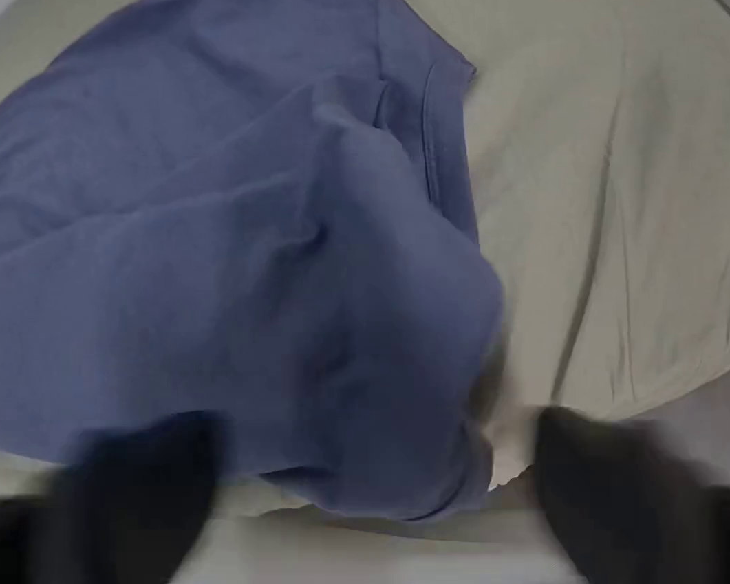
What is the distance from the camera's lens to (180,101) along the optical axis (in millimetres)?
259

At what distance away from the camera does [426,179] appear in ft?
0.505

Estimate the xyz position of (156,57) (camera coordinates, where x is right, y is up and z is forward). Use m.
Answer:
(-0.195, 0.210, 0.283)

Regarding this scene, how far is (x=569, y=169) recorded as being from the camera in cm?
14.3

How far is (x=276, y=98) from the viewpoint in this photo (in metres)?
0.234

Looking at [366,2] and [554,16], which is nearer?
[554,16]

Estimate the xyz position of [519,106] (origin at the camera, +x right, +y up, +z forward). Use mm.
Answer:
(71, 83, 156)

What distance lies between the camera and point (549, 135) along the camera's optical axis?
14.9cm

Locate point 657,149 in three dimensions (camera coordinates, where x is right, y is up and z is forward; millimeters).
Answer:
(133, 60, 136)

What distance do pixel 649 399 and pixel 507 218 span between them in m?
0.090

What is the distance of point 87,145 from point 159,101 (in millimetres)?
78

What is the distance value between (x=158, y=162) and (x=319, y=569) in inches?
10.20

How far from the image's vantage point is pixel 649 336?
119 mm

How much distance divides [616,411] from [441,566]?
0.080 m

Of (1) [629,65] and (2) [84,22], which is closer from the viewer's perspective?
(1) [629,65]

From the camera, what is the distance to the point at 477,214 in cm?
14.5

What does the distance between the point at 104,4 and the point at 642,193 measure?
0.526 metres

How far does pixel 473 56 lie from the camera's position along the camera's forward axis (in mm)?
169

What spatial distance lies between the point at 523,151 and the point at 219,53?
0.825 feet

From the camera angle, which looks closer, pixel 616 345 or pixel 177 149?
pixel 616 345

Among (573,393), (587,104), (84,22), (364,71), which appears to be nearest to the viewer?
(573,393)

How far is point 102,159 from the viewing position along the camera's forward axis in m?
0.256

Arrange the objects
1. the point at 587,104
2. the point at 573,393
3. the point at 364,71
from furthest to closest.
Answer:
the point at 364,71 → the point at 587,104 → the point at 573,393
